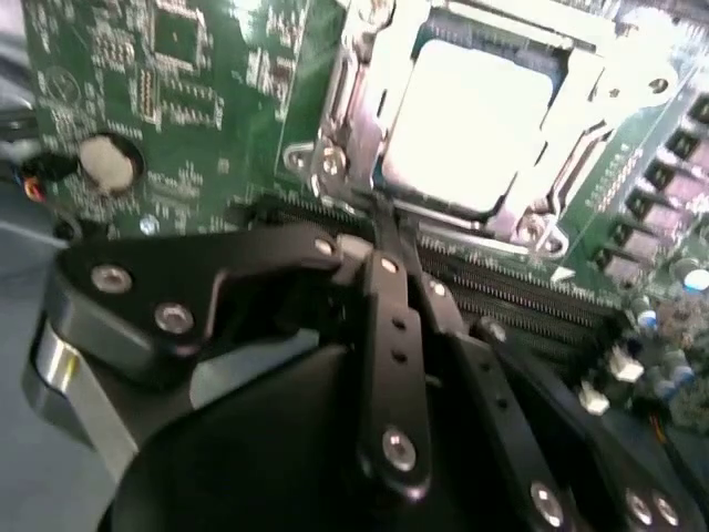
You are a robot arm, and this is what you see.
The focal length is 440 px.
> Nudging the cpu so it sits further from the image's vertical centre line means moving it which way, left or right?
Right
> Which one, the round coin cell battery seen at x=109, y=163 or the cpu, is not the leftmost of the two?
The cpu
